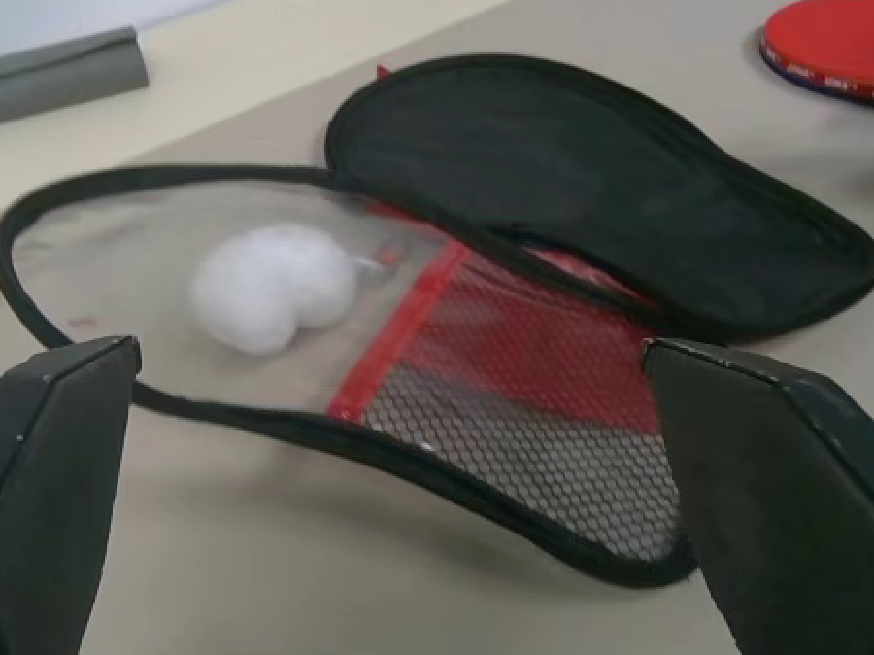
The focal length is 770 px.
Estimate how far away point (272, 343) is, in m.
0.31
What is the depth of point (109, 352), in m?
0.09
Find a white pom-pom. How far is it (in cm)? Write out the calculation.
Pixel: (272, 282)
Edges: (200, 323), (342, 250)
Apparent size = sqrt((342 - 200)^2 + (323 - 250)^2) = 160 px
Physical size: about 6.9 cm
Depth = focal length * physical size / apparent size = 770 * 6.9 / 160 = 33.2 cm
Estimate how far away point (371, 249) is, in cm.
36.5
